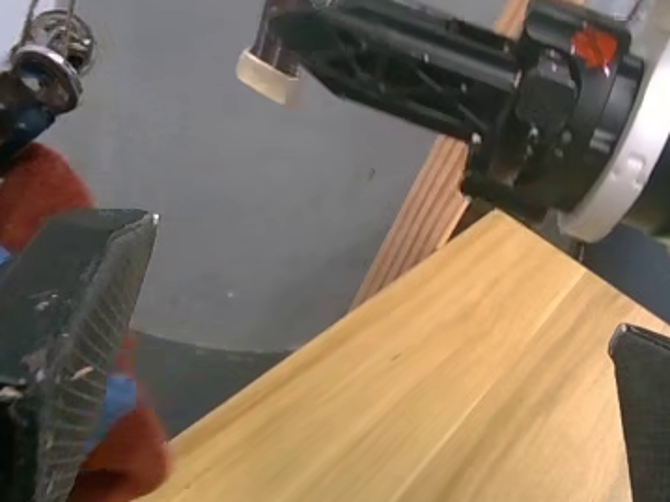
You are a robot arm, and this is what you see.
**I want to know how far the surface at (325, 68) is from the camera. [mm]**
199 mm

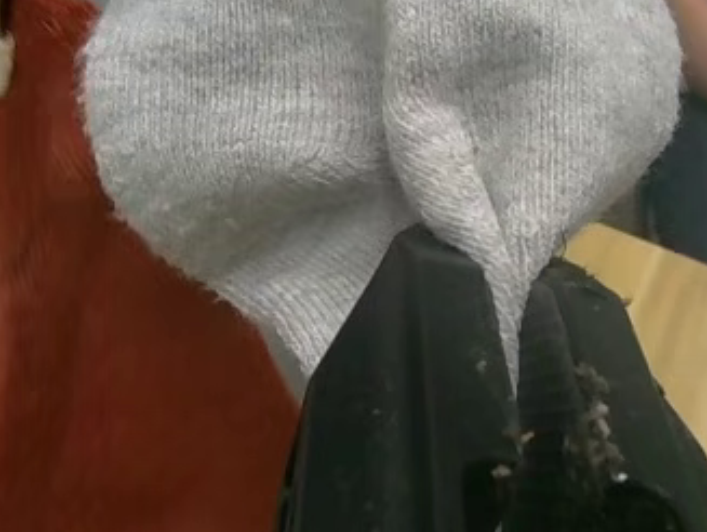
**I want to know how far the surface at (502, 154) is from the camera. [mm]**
90 mm

